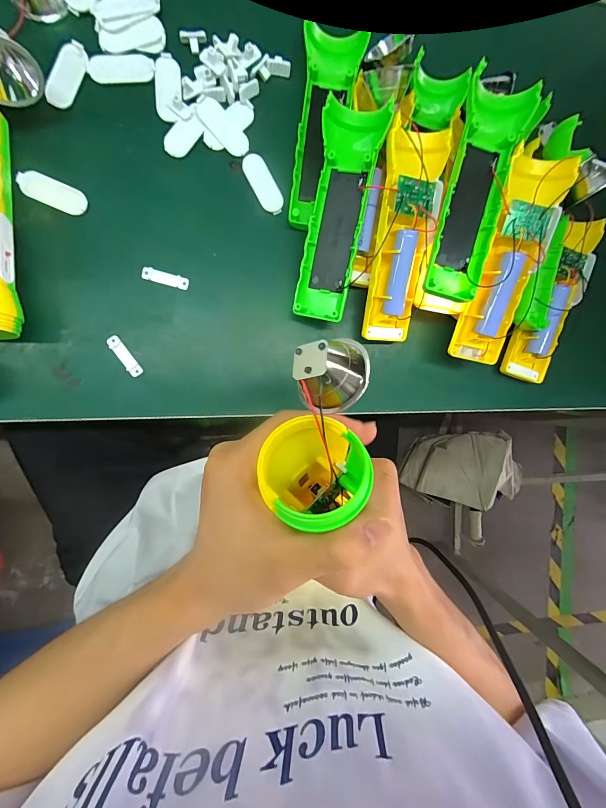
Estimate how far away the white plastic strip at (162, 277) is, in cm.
28.2
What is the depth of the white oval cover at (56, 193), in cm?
26.6
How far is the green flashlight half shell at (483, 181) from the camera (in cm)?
26.0
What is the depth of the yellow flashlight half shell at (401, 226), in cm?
27.8
